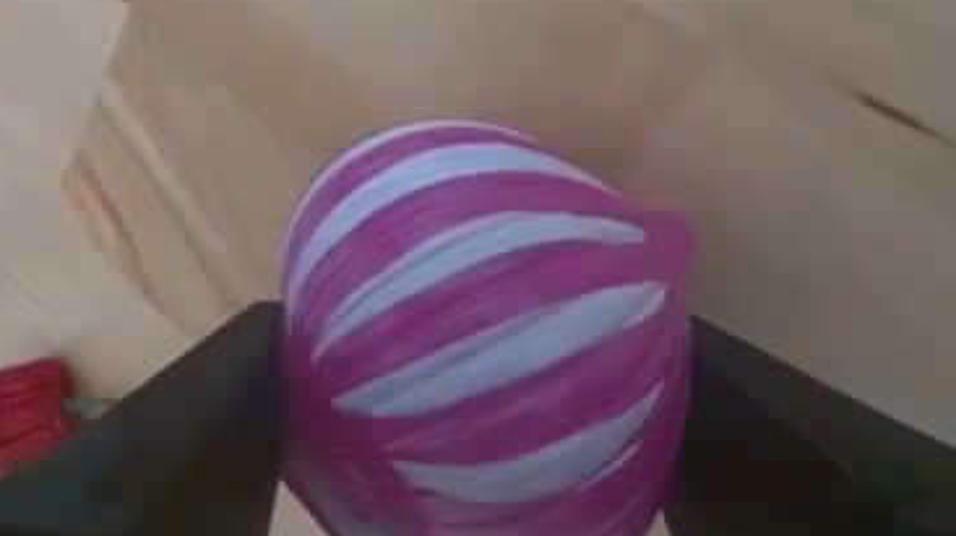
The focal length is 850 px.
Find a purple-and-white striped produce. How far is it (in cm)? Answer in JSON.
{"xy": [485, 336], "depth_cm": 8.0}
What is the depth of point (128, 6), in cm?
13.8
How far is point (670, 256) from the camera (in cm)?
8.7
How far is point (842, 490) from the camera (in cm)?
6.4
